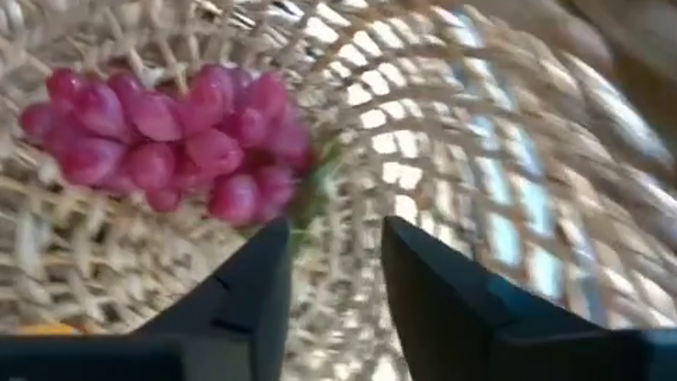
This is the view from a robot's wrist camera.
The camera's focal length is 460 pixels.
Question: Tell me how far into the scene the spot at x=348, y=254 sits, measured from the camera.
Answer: 9.5 inches

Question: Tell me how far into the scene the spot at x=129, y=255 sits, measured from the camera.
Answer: 8.5 inches

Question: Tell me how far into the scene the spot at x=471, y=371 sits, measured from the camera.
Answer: 2.7 inches

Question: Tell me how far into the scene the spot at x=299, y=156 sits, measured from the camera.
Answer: 8.7 inches

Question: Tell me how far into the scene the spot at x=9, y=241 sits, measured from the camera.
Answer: 7.5 inches

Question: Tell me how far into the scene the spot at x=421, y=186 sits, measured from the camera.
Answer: 9.3 inches

